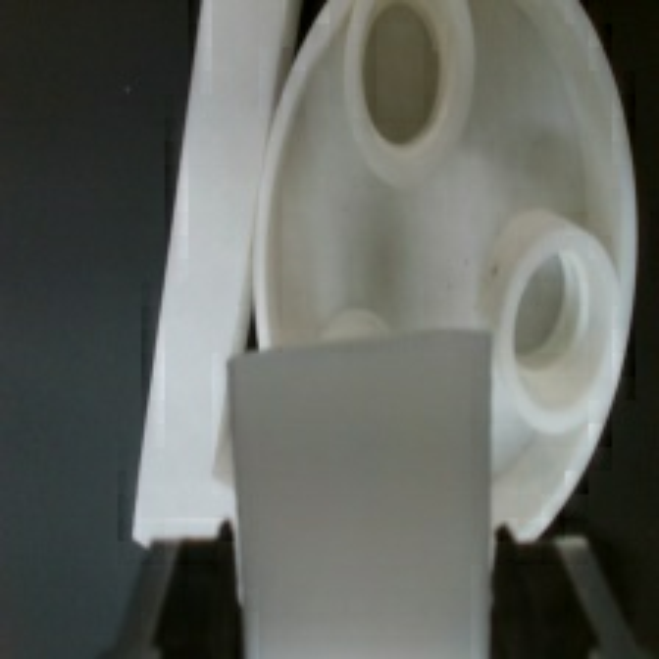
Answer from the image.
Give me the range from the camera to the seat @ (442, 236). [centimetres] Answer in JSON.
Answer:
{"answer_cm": 14.3}
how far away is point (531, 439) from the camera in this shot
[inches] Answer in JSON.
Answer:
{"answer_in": 5.7}
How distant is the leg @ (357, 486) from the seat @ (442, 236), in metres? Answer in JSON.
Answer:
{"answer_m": 0.093}
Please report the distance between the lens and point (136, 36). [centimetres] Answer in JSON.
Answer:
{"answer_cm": 14.7}
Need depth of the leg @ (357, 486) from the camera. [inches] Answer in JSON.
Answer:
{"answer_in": 2.3}
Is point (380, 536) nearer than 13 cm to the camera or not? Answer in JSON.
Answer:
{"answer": true}
